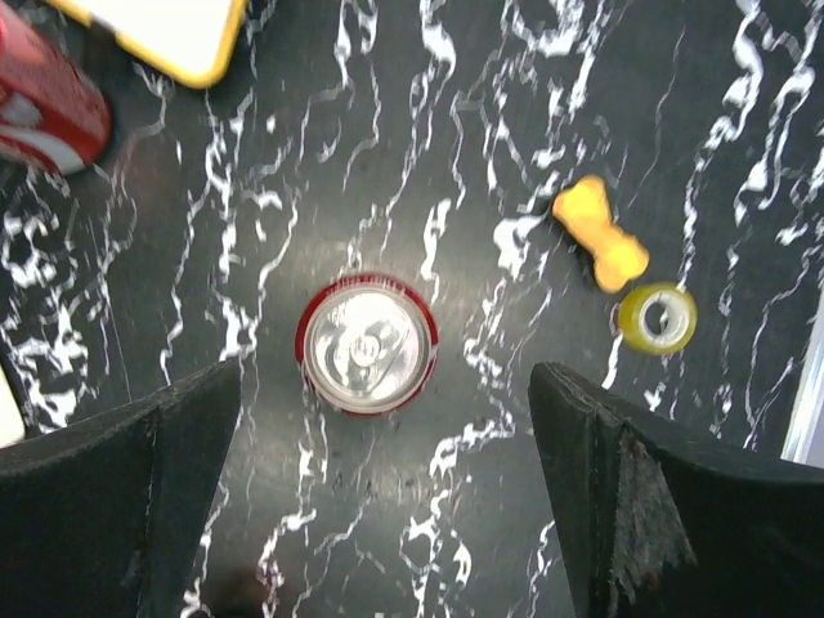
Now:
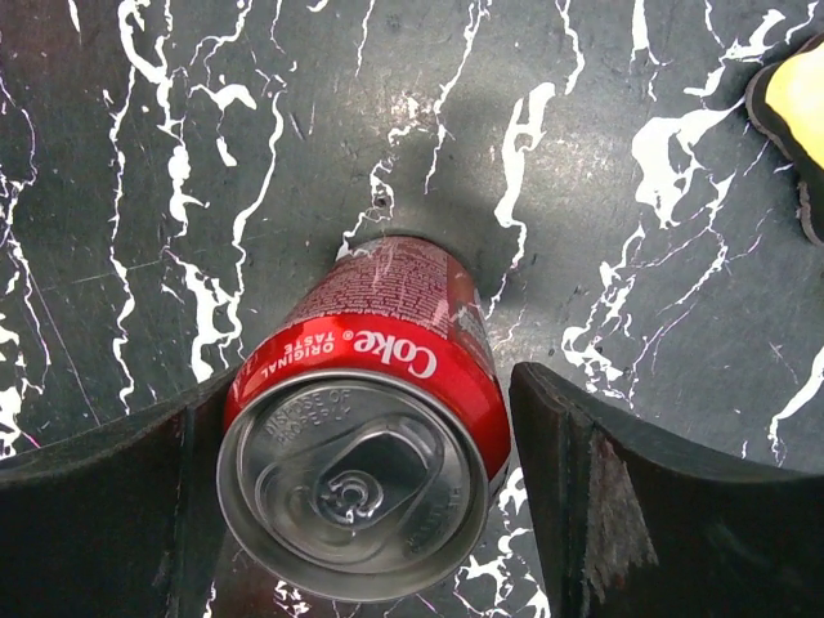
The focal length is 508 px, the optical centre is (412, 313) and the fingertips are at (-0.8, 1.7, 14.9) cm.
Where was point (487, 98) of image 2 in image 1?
[415, 207]
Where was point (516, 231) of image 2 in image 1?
[433, 282]
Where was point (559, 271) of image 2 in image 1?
[459, 305]
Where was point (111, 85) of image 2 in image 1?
[194, 191]
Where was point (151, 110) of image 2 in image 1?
[216, 205]
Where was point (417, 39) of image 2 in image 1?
[376, 176]
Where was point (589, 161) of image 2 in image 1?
[471, 243]
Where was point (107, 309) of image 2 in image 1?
[161, 331]
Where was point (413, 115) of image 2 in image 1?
[374, 216]
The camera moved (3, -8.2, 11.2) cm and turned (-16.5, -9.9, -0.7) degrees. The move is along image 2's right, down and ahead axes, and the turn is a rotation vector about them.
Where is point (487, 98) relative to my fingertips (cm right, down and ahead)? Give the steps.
Same point in image 1: (415, 207)
Lens distortion: small
Without the rotation = (415, 207) rotated by (16.5, 9.9, 0.7) degrees = (512, 36)
Shift in y = 36 - 98 = -62 px
Pixels from centre = 36 - 313 = -277 px
Depth = (focal length * move down - pixels from centre * move ahead) / shift = (508 * (-8.2) - (-277) * 11.2) / (-62) = (-4165.6 - (-3102.4)) / (-62) = -1063.2 / (-62) = 17.1 cm
Right of the camera = (x - centre x) * depth / focal length = (487 - 412) * 17.1 / 508 = 2.5 cm
Down from the camera = (y - centre y) * depth / focal length = (98 - 313) * 17.1 / 508 = -7.2 cm
From the fingertips = (right, down, depth) - fingertips = (2.5, -7.2, 17.1) - (-0.8, 1.7, 14.9) = (3.3, -8.9, 2.2) cm
Between the fingers? no
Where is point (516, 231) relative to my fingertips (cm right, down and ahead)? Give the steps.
Same point in image 1: (433, 282)
Lens distortion: small
Without the rotation = (433, 282) rotated by (16.5, 9.9, 0.7) degrees = (529, 126)
Shift in y = 126 - 231 = -105 px
Pixels from centre = 126 - 313 = -187 px
Depth = (focal length * move down - pixels from centre * move ahead) / shift = (508 * (-8.2) - (-187) * 11.2) / (-105) = (-4165.6 - (-2094.4)) / (-105) = -2071.2 / (-105) = 19.7 cm
Right of the camera = (x - centre x) * depth / focal length = (516 - 412) * 19.7 / 508 = 4.0 cm
Down from the camera = (y - centre y) * depth / focal length = (231 - 313) * 19.7 / 508 = -3.2 cm
From the fingertips = (right, down, depth) - fingertips = (4.0, -3.2, 19.7) - (-0.8, 1.7, 14.9) = (4.8, -4.9, 4.8) cm
Between the fingers? no
